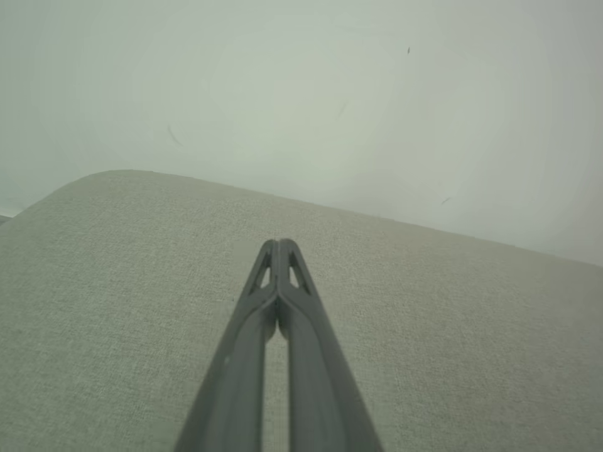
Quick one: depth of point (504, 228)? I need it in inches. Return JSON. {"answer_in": 26.9}
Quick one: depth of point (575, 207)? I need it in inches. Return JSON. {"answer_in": 26.2}
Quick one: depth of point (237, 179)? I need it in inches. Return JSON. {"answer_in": 23.7}
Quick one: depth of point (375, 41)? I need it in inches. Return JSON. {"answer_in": 19.4}
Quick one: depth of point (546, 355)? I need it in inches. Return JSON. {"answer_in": 11.5}
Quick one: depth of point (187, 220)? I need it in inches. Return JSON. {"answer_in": 13.3}
